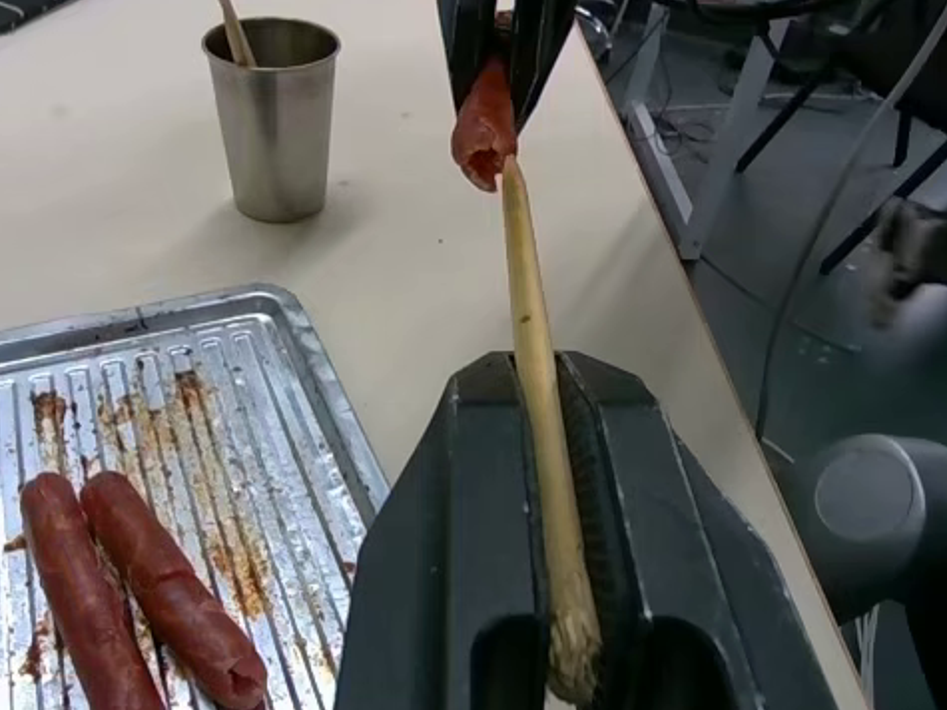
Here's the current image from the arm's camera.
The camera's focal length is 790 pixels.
Query: Edge to edge, how wide is the cup?
A) 2.0 inches
B) 1.3 inches
Result: A
Query: Along the viewing direction, how far away is the cup?
A) 14.3 inches
B) 9.4 inches
C) 4.1 inches
D) 6.2 inches
Result: A
Query: What's the as-the-crow-flies distance from the skewer to the cup?
A) 33.8 inches
B) 11.8 inches
C) 20.0 inches
Result: B
Query: I need the length of the cup.
A) 1.0 inches
B) 3.9 inches
C) 2.0 inches
D) 7.6 inches
Result: B
